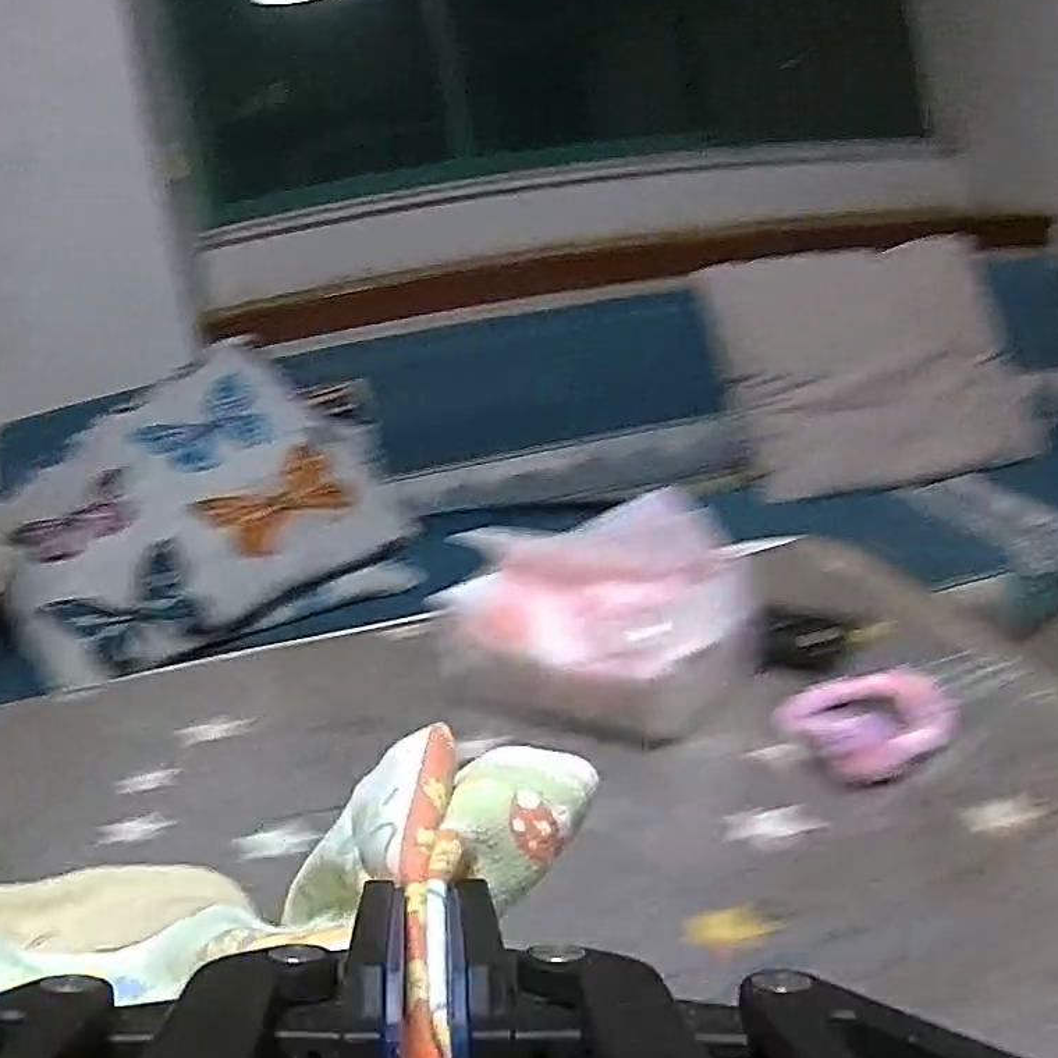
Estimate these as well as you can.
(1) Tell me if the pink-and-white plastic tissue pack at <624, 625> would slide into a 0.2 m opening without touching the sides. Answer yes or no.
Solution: yes
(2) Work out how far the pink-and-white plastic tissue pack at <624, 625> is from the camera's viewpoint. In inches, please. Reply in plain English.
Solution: Seen from the camera, the pink-and-white plastic tissue pack at <624, 625> lies at a depth of 16.9 in.
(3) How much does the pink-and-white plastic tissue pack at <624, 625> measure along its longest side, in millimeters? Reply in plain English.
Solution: Measured end to end, the pink-and-white plastic tissue pack at <624, 625> is approximately 148 mm.
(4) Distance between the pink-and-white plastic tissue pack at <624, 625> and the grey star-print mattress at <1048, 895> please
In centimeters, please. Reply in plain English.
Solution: The pink-and-white plastic tissue pack at <624, 625> and the grey star-print mattress at <1048, 895> sit about 20.7 cm from each other.
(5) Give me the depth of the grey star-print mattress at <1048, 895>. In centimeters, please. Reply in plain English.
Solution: The grey star-print mattress at <1048, 895> has a depth from the camera of 28.7 cm.
